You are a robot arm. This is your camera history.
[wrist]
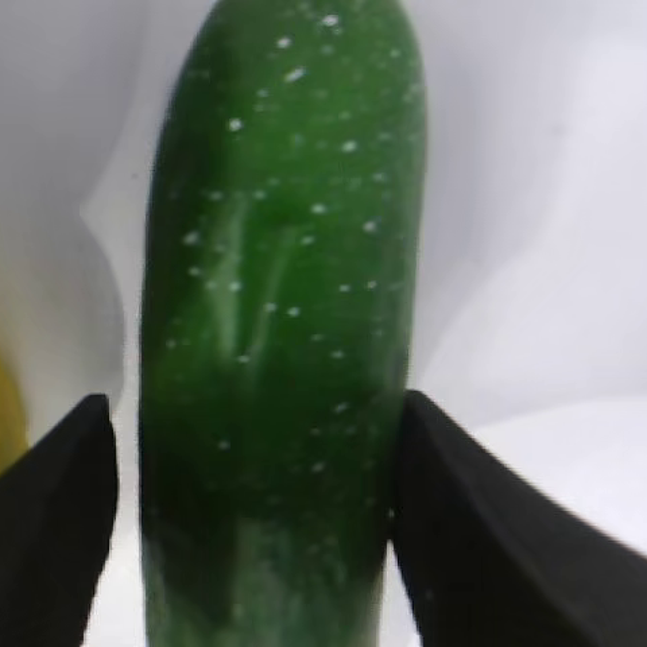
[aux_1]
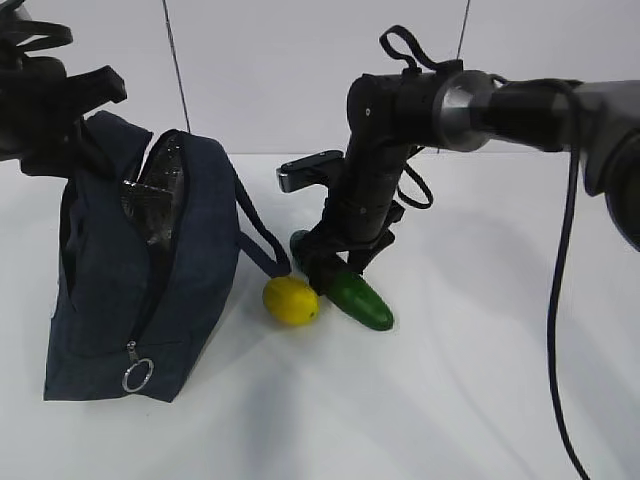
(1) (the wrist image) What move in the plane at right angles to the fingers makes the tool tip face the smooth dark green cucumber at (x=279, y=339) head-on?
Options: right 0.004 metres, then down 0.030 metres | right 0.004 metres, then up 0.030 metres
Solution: right 0.004 metres, then up 0.030 metres
